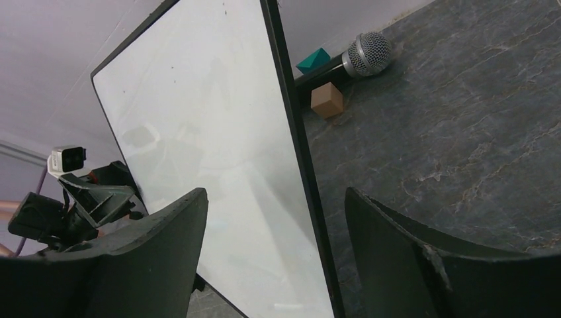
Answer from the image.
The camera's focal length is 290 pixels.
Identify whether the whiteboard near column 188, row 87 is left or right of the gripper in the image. left
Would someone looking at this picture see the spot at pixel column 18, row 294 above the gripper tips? no
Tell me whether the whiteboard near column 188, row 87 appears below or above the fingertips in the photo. above
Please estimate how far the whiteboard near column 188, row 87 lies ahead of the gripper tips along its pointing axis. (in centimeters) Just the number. 9
